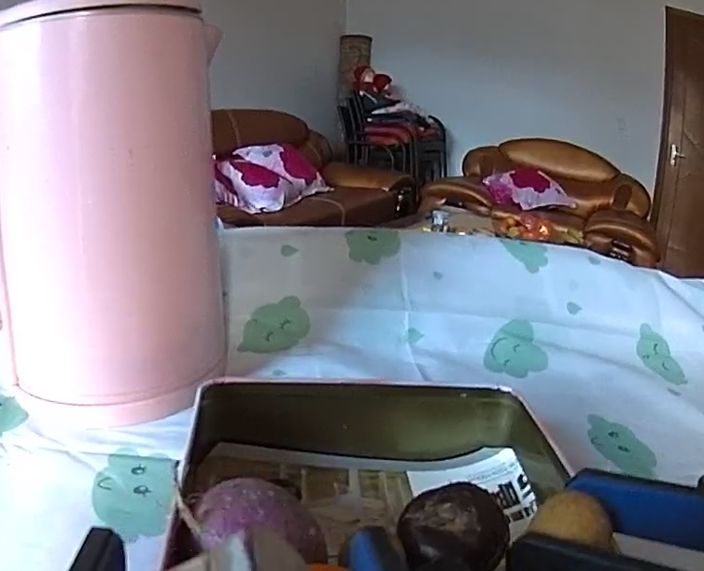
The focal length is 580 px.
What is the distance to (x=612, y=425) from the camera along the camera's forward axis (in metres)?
0.329

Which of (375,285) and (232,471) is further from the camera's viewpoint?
(375,285)

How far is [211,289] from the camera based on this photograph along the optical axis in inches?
12.71

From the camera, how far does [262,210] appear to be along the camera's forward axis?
260.8 centimetres

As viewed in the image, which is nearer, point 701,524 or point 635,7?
point 701,524

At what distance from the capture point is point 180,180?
11.11 inches

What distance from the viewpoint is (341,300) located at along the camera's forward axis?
1.381 ft

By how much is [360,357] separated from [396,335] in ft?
0.140

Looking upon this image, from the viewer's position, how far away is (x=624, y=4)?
11.808 feet

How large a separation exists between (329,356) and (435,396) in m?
0.134

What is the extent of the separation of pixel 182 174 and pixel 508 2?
4500 mm

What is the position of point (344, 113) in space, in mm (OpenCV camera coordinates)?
(-13, -1333, 4291)

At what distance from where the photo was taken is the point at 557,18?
12.630ft

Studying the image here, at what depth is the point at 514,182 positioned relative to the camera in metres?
3.516

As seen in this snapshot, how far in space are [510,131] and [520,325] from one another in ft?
13.626

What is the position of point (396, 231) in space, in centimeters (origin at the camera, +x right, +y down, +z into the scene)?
(3.7, -4.5, 47.3)

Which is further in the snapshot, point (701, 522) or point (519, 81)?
point (519, 81)

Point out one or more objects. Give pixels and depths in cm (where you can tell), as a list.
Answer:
- purple round fruit (256, 522)
- pink metal tin (367, 398): 24.9 cm
- tall pink kettle (102, 206): 25.6 cm
